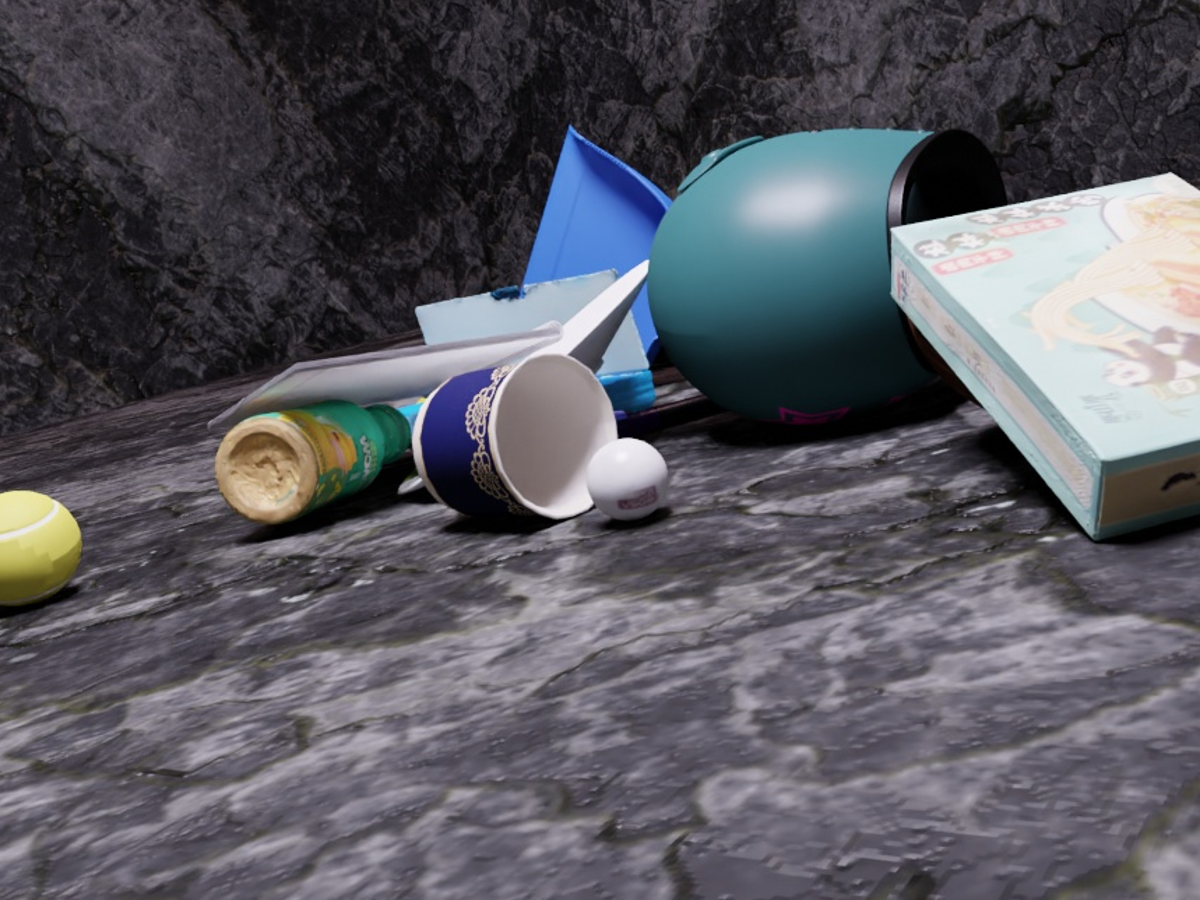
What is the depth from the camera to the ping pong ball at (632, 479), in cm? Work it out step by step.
Edge pixels: (627, 437), (627, 521)
Real span parallel to the image plane ≈ 4.1 cm
Span in pixels = 521 - 437 = 84 px
Focal length ≈ 1280 px
Distance from the camera = focal length * real span / span in pixels = 1280 * 4.1 / 84 = 62.5 cm
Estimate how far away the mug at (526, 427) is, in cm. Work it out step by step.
Edge pixels: (411, 436), (617, 436)
Real span parallel to the image plane ≈ 11.3 cm
Span in pixels = 617 - 411 = 206 px
Distance from the camera = focal length * real span / span in pixels = 1280 * 11.3 / 206 = 70.2 cm
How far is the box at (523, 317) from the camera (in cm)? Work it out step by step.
Edge pixels: (415, 315), (617, 279)
Real span parallel to the image plane ≈ 16.5 cm
Span in pixels = sqrt((617 - 415)^2 + (315 - 279)^2) = 205 px
Distance from the camera = focal length * real span / span in pixels = 1280 * 16.5 / 205 = 103.0 cm
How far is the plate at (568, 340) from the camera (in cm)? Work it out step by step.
Edge pixels: (398, 494), (647, 263)
Real span parallel to the image plane ≈ 22.8 cm
Span in pixels = sqrt((647 - 398)^2 + (494 - 263)^2) = 340 px
Distance from the camera = focal length * real span / span in pixels = 1280 * 22.8 / 340 = 85.8 cm
